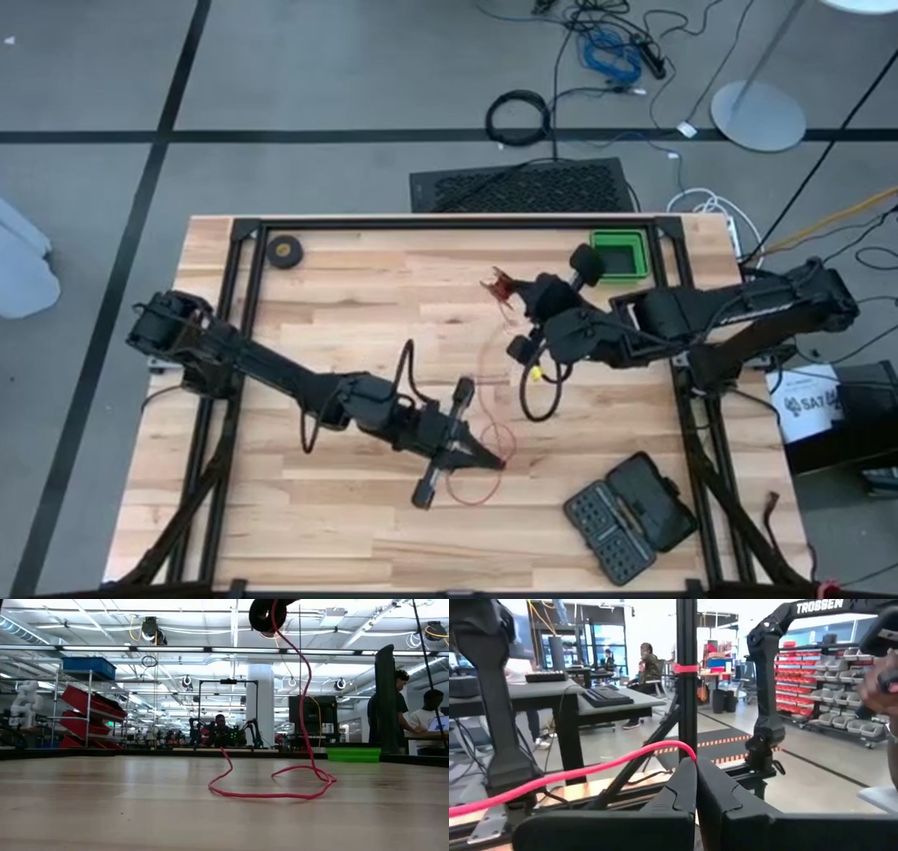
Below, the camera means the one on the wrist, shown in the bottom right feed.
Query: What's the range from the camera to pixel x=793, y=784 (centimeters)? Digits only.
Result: 207.2
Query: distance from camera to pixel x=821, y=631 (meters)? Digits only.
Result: 3.643
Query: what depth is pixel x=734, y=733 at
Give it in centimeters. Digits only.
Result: 331.8
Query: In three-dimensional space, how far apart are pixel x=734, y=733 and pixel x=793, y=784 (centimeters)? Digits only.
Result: 134.2
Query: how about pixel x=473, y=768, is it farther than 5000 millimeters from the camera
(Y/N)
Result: N
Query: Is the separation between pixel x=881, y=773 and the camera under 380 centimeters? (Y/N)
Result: Y
